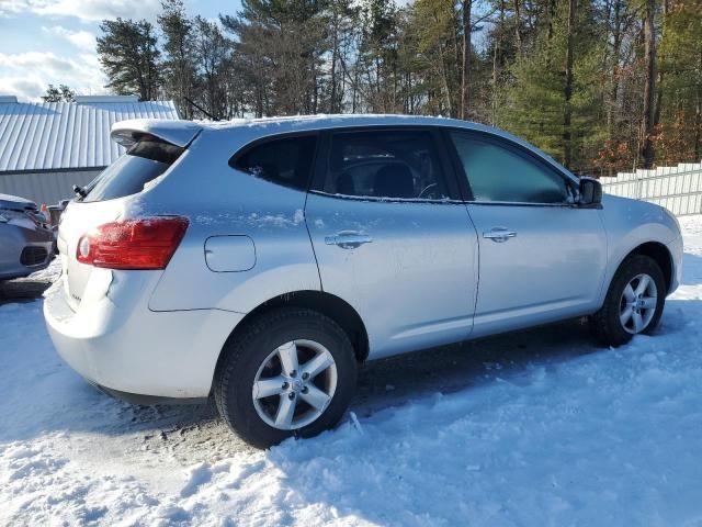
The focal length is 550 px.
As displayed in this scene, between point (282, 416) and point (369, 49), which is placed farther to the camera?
point (369, 49)

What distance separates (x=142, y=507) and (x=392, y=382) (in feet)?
6.03

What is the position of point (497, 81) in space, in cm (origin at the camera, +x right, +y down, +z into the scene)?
(915, -1135, 3456)

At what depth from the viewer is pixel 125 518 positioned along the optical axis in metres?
2.31

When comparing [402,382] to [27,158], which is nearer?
[402,382]

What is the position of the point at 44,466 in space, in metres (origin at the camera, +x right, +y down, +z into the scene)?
(-1.53, 1.01, 2.77)

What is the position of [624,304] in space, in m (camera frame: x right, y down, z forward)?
(2.08, 0.31, 4.20)

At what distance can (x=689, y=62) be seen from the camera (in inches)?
1061

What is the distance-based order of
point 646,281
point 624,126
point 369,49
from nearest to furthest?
1. point 646,281
2. point 624,126
3. point 369,49

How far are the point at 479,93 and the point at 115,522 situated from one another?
119 ft

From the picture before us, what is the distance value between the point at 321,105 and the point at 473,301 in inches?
1577

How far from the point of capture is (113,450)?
2941 millimetres

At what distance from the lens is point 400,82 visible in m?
41.0

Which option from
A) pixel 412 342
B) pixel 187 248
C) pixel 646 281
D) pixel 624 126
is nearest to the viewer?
pixel 187 248

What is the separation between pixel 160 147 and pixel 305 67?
3845 centimetres

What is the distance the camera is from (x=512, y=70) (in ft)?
84.5

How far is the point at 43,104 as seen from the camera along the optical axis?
2289 cm

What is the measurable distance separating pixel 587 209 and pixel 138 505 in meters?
3.34

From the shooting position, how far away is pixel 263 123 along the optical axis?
9.71 ft

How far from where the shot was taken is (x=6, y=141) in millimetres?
19938

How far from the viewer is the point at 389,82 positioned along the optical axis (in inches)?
1598

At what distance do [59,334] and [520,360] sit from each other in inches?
119
